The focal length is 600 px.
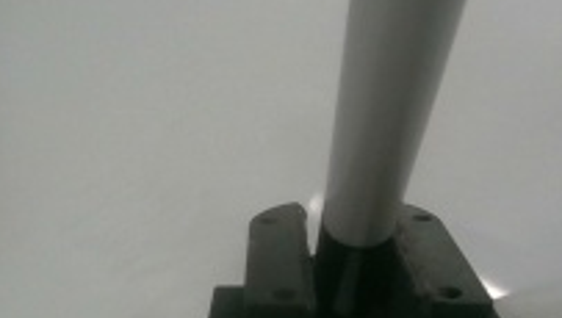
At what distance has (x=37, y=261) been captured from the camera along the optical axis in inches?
6.39

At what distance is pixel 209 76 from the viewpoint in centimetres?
16.2

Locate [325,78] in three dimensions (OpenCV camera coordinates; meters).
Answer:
(0.011, -0.019, 0.145)

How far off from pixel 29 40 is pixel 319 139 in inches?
4.79

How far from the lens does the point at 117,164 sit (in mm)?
164

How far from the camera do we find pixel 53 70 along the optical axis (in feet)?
0.64

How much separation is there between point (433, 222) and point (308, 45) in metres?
0.07

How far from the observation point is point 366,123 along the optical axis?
0.246 feet

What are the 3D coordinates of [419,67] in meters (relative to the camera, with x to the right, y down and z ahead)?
(0.015, -0.010, 0.068)

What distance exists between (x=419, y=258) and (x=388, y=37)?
0.112 feet

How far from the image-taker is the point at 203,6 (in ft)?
0.57

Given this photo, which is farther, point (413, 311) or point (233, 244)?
point (233, 244)

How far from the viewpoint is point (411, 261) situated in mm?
84

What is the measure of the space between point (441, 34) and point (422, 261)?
3.4cm

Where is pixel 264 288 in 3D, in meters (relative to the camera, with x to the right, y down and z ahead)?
(-0.002, 0.018, 0.080)

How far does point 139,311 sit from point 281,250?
0.208 feet

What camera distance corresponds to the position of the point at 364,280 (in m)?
0.09

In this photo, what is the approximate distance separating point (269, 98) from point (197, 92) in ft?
0.07

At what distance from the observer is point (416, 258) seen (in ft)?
0.28
